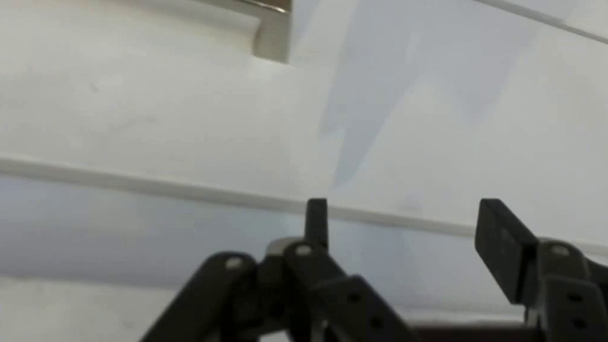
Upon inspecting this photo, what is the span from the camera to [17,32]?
6.95 inches

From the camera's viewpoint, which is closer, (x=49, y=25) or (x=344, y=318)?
(x=344, y=318)

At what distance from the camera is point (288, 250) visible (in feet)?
0.405

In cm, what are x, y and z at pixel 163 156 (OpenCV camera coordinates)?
(-5.6, -0.6, 17.9)

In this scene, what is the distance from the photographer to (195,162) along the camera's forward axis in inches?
7.15

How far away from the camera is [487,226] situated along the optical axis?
0.154 metres

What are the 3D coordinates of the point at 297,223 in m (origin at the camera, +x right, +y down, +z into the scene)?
(-0.003, 0.023, 0.188)

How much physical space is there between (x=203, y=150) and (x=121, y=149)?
1.23 inches

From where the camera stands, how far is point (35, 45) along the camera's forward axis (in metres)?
0.177

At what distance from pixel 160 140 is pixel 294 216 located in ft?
0.207

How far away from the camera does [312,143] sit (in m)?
0.202

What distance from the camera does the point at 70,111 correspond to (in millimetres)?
173

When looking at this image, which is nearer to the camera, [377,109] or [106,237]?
[106,237]

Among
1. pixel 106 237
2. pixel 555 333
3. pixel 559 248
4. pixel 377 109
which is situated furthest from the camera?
pixel 377 109

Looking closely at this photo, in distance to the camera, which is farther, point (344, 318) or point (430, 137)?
point (430, 137)

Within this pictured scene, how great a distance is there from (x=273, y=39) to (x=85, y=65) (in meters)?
0.079

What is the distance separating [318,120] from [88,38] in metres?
0.103

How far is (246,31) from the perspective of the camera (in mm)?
211

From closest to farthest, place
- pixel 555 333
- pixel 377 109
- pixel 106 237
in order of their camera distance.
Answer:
pixel 555 333 → pixel 106 237 → pixel 377 109

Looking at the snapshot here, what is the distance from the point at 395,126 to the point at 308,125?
0.046 m

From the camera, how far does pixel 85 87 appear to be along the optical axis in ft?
0.584

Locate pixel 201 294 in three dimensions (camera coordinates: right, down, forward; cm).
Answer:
(-2.4, 2.9, 10.4)

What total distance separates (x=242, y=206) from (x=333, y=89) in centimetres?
7.6
